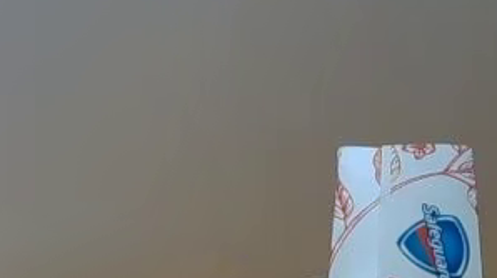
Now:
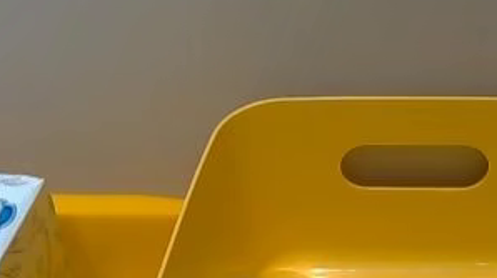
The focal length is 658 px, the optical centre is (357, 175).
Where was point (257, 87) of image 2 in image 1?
[268, 277]
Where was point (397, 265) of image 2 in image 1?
out of view
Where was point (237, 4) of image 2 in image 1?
[256, 211]
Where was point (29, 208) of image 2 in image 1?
out of view
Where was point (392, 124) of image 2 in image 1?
out of view
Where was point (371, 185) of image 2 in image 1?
out of view
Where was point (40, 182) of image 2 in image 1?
out of view
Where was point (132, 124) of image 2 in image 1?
out of view
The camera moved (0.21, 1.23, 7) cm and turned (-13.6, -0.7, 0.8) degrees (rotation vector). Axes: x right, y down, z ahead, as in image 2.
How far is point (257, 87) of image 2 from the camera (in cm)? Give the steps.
Match in image 1: (268, 277)
Lens distortion: small
Without the rotation = (268, 277) rotated by (13.6, 0.7, -0.8) degrees = (277, 121)
Disparity in y = 121 - 87 = 34 px
Pixels from centre = 121 - 175 = -54 px
Depth = (focal length × move down - pixels from centre × move ahead) / disparity = (658 × 1.23 - (-54) × 7) / 34 = (809.34 - (-378)) / 34 = 1187.34 / 34 = 34.9 cm
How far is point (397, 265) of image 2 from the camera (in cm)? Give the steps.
Match in image 1: out of view, so can't triangulate
Depth by eye ≈ 39.9 cm
